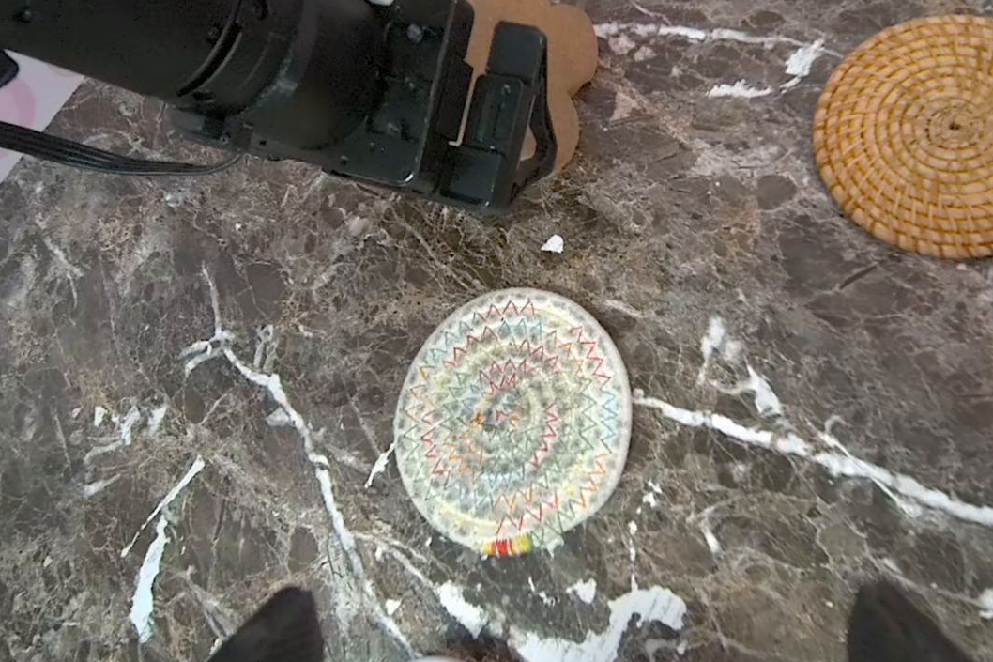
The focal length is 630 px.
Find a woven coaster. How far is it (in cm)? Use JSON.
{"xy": [518, 402], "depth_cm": 27.3}
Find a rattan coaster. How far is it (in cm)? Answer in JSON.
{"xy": [962, 139], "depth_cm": 26.2}
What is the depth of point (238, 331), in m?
0.332
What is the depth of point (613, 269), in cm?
28.8
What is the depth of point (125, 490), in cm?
31.9
